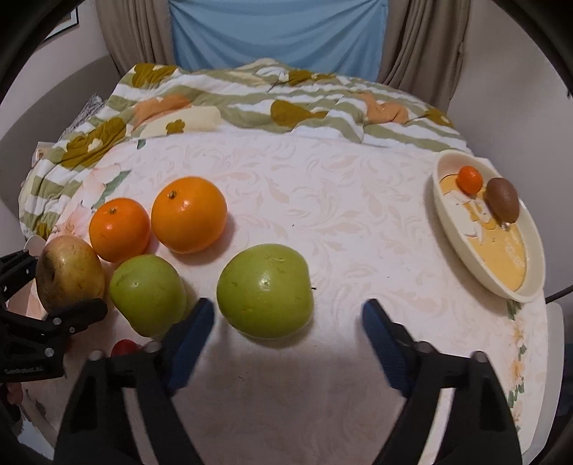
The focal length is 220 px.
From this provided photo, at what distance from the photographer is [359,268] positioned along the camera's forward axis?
0.158 meters

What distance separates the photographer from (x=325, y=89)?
725mm

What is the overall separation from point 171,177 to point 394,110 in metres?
0.804

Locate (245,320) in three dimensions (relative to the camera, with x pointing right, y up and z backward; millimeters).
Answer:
(-20, -37, -102)

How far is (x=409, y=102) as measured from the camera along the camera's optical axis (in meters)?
0.726

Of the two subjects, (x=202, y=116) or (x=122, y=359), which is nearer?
(x=122, y=359)

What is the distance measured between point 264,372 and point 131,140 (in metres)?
0.804

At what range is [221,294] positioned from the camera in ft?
0.362

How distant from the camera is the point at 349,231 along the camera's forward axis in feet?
0.571

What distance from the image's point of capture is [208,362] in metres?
0.122

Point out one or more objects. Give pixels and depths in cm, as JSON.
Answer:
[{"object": "green apple", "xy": [265, 289], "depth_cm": 10.2}]

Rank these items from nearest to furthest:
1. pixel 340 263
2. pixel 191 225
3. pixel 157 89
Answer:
pixel 191 225, pixel 340 263, pixel 157 89

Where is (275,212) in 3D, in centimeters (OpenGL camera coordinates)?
(-0.9, 2.7, -18.3)

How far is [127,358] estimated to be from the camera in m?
0.057

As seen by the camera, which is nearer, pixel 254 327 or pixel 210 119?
pixel 254 327

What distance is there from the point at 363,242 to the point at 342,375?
0.333 ft

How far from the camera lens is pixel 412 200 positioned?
0.196 m

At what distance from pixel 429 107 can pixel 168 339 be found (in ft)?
4.022
